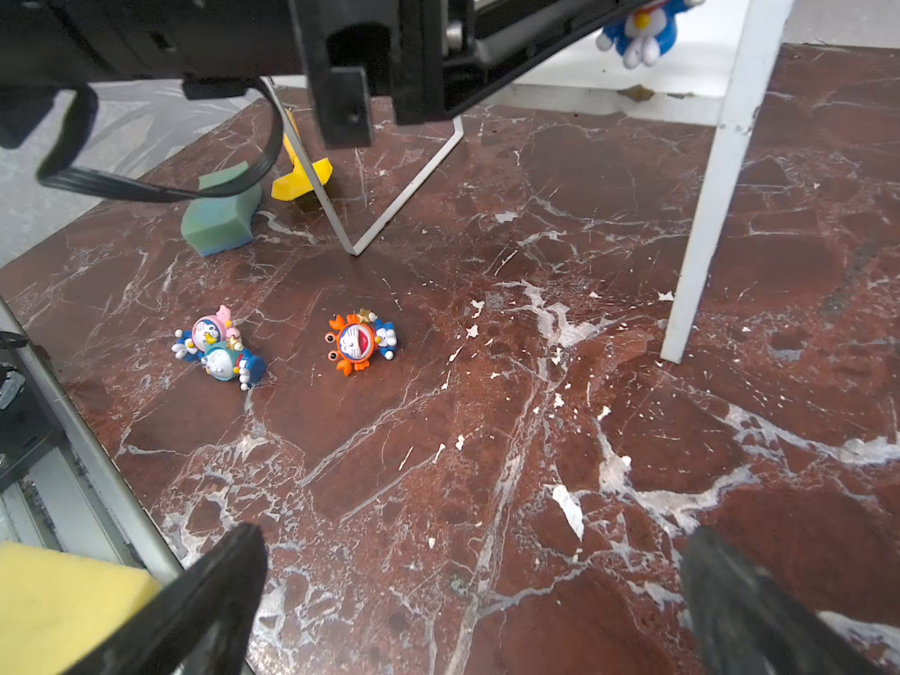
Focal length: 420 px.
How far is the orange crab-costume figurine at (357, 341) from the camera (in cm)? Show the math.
Real size: about 4.4 cm
Edge pixels: (335, 347), (395, 332)
Size in pixels = sqrt((395 - 335)^2 + (347 - 332)^2) = 62 px
Depth = focal length * real size / size in pixels = 420 * 4.4 / 62 = 29.8 cm
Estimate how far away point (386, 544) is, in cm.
24.1
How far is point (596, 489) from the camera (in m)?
0.24
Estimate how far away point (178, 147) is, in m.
0.69
